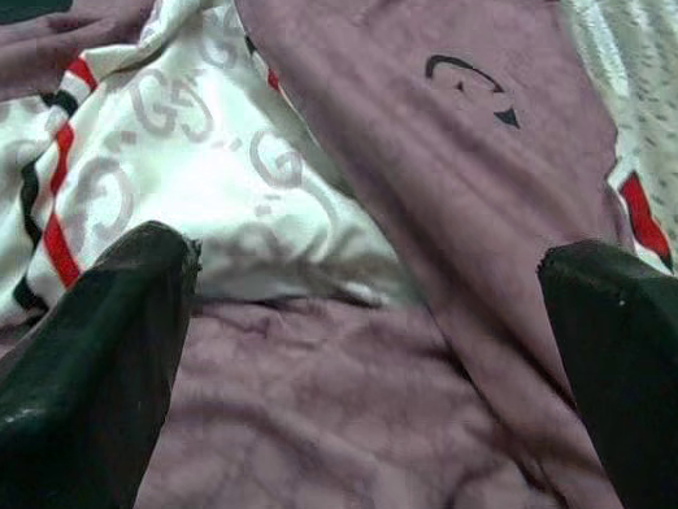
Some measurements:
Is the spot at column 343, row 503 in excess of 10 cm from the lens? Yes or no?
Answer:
Yes.
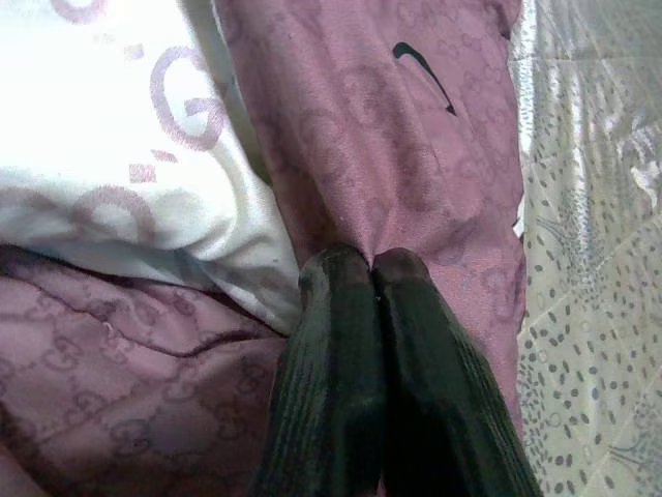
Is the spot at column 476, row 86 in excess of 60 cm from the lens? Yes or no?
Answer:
No.
